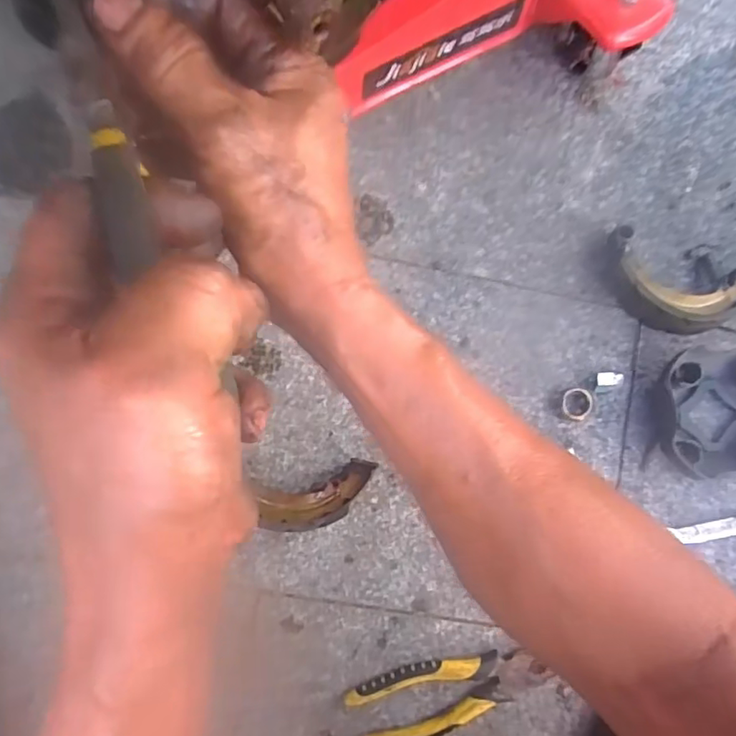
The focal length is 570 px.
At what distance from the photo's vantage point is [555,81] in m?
0.563

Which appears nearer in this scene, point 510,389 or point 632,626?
point 632,626

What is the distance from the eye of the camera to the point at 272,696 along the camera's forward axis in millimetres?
446

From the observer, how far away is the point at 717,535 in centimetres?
46.8

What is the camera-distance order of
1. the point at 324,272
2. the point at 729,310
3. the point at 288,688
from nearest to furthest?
the point at 324,272, the point at 288,688, the point at 729,310

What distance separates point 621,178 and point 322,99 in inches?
16.30

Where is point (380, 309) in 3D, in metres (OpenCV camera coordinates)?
(0.005, -0.021, 0.226)

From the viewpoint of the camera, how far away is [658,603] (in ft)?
0.642

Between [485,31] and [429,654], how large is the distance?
0.522 m

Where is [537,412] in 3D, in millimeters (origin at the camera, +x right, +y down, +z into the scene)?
(153, 41, 503)

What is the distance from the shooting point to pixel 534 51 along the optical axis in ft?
1.856

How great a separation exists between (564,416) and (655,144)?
271 millimetres

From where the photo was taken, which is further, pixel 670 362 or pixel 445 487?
pixel 670 362

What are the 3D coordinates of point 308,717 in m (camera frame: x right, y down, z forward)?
(-0.051, 0.293, 0.440)

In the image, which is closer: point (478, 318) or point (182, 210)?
point (182, 210)

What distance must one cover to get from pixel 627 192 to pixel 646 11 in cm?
13.2

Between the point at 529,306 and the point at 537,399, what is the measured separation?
85mm

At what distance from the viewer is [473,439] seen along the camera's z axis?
22.0 centimetres

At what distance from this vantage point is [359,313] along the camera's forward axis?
8.92 inches

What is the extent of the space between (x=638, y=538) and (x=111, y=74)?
258 mm

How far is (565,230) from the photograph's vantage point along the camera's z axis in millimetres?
539

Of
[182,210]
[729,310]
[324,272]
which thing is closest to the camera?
[182,210]

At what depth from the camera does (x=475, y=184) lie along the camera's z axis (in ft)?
1.792
